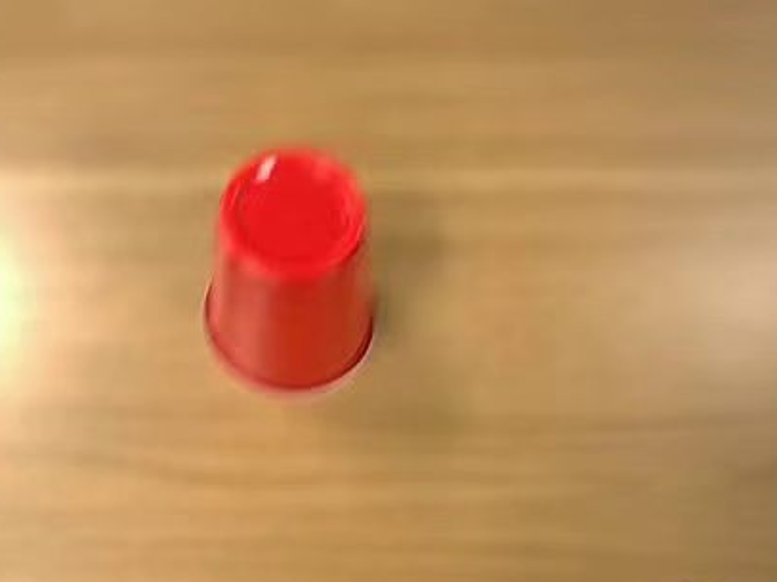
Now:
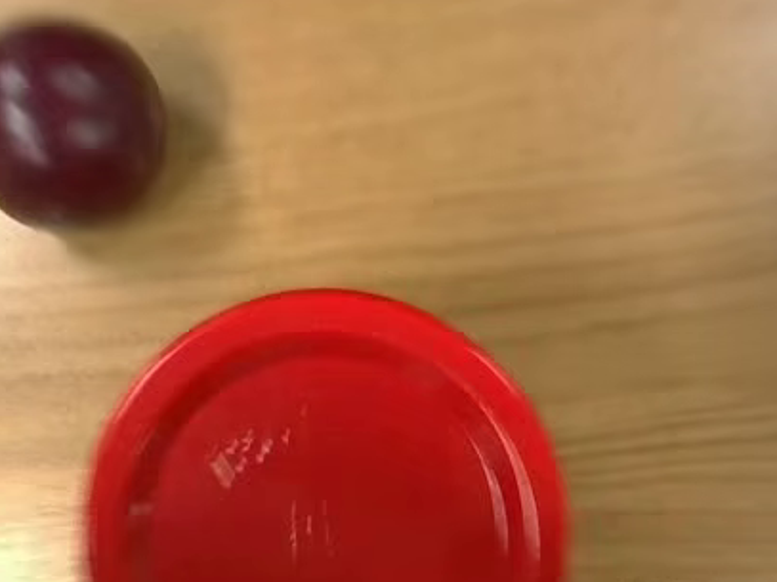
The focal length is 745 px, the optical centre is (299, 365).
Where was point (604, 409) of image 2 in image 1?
[523, 507]
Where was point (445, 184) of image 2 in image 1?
[450, 387]
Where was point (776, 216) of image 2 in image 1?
[608, 421]
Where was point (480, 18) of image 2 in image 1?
[471, 309]
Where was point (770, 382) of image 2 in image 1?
[604, 502]
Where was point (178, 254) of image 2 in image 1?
[312, 405]
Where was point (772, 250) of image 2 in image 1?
[606, 437]
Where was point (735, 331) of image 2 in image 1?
[588, 475]
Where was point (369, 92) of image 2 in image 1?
[415, 337]
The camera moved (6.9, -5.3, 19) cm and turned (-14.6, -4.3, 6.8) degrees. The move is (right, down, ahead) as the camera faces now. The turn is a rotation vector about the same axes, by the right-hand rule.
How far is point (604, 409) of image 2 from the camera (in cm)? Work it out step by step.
In image 1: (523, 507)
Lens distortion: small
With the camera's turn undone = (523, 507) rotated by (14.6, 4.3, -6.8) degrees = (587, 286)
Shift in y = 286 - 409 = -123 px
Pixels from centre = 286 - 365 = -79 px
Depth = (focal length × move down - pixels from centre × move ahead) / shift = (745 × (-5.3) - (-79) × 19) / (-123) = (-3948.5 - (-1501)) / (-123) = -2447.5 / (-123) = 19.9 cm
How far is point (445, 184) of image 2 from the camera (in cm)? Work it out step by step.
In image 1: (450, 387)
Lens distortion: small
With the camera's turn undone = (450, 387) rotated by (14.6, 4.3, -6.8) degrees = (505, 171)
Shift in x = 505 - 445 = 60 px
Pixels from centre = 505 - 299 = 206 px
Depth = (focal length × move right - pixels from centre × move ahead) / shift = (745 × 6.9 - 206 × 19) / 60 = (5140.5 - 3914) / 60 = 1226.5 / 60 = 20.4 cm
